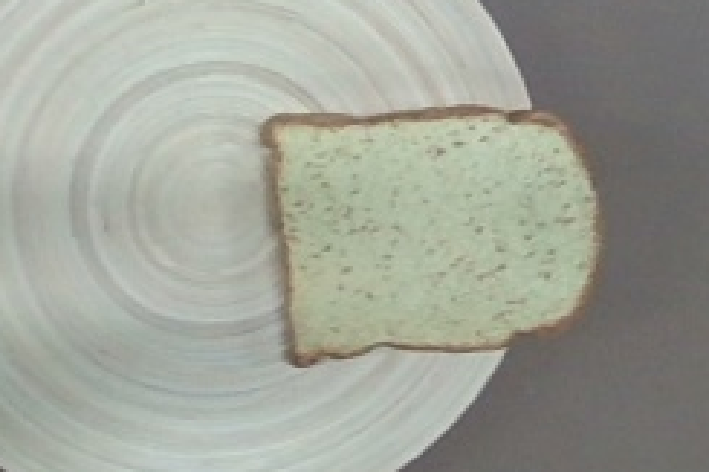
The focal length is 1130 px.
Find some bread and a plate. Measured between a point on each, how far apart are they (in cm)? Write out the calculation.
Bread: at (435, 227), depth ≈ 49.7 cm
Plate: at (76, 250), depth ≈ 51.6 cm
Gap across the image ≈ 16.2 cm
Depth gap = 51.6 − 49.7 = 1.9 cm
Total distance = √(gap across the image² + depth gap²) = √(16.2² + 1.9²) = 16.3 cm
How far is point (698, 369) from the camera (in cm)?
56.9
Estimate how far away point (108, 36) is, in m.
0.499
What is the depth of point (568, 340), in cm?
56.1
